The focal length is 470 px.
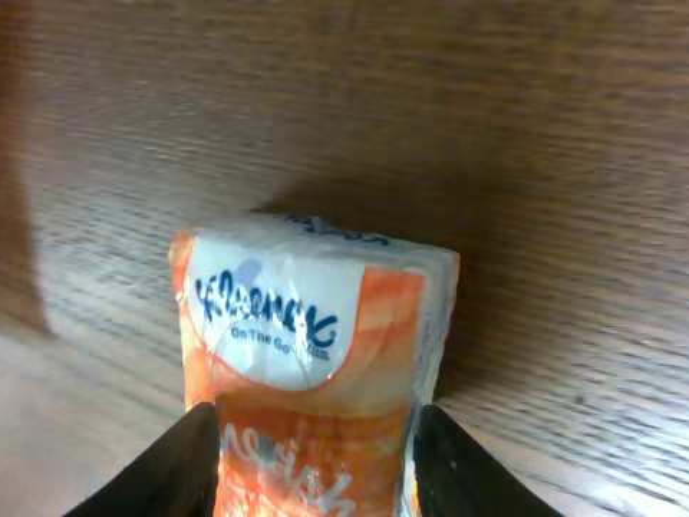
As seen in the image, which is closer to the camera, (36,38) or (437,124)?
(437,124)

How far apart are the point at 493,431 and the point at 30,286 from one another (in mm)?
144

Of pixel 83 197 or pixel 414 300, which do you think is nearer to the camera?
pixel 414 300

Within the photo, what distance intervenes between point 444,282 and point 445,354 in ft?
0.076

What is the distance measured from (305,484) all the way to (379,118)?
71 millimetres

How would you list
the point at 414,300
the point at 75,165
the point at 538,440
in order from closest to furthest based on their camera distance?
the point at 414,300 < the point at 538,440 < the point at 75,165

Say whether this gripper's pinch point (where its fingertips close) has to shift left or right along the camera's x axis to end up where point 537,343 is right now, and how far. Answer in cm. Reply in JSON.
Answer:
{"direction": "right", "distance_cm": 4.4}

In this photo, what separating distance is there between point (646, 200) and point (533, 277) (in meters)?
0.022

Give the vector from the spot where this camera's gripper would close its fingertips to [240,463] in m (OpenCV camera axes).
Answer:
(-0.014, 0.005, -0.006)

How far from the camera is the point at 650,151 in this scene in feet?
0.257

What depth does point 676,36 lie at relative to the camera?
2.89 inches

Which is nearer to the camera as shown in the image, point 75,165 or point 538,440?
point 538,440

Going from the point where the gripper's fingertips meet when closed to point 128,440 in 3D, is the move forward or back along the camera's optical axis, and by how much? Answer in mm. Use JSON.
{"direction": "forward", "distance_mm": 54}

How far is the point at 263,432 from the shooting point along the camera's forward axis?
0.085m

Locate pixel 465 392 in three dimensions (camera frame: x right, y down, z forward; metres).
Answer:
(0.026, 0.029, 0.101)

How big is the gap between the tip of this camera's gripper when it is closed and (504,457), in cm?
4.2

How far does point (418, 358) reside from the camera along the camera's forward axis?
0.265ft

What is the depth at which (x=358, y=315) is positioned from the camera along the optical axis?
0.248 feet

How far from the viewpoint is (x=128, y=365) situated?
13.8 centimetres

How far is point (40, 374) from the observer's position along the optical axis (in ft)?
0.514

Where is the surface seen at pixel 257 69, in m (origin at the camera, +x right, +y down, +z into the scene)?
(-0.019, -0.040, 0.098)

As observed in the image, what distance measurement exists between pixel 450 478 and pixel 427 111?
0.209ft

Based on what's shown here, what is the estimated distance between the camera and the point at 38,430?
0.547 feet

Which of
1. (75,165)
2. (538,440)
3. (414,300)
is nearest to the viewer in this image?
(414,300)

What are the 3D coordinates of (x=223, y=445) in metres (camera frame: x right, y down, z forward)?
(-0.024, 0.037, 0.089)

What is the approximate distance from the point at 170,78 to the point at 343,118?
0.146 ft

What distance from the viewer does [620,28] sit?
0.247 ft
